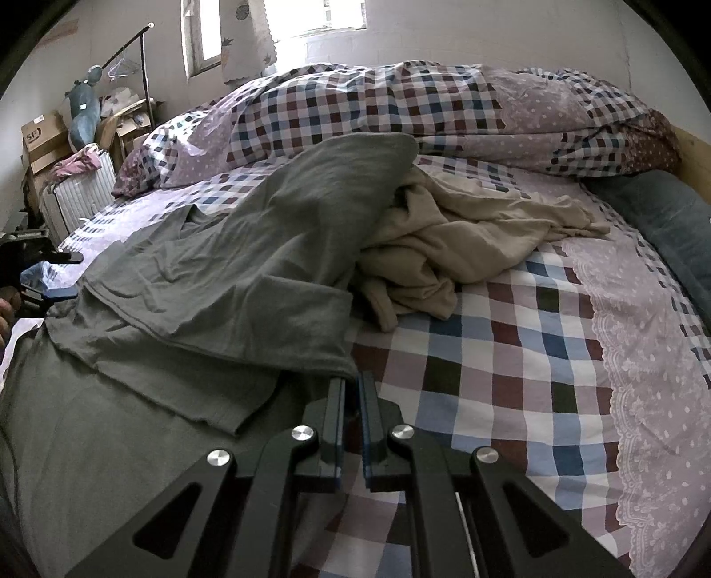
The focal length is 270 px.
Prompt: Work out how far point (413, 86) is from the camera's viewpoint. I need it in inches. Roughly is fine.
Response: 18 in

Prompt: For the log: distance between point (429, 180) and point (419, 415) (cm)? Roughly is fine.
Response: 17 cm

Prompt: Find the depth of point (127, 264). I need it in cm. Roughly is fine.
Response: 29 cm

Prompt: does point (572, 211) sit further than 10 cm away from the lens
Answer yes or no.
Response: Yes

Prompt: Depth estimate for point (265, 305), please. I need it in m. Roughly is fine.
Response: 0.15 m

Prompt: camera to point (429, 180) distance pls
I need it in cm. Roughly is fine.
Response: 19 cm

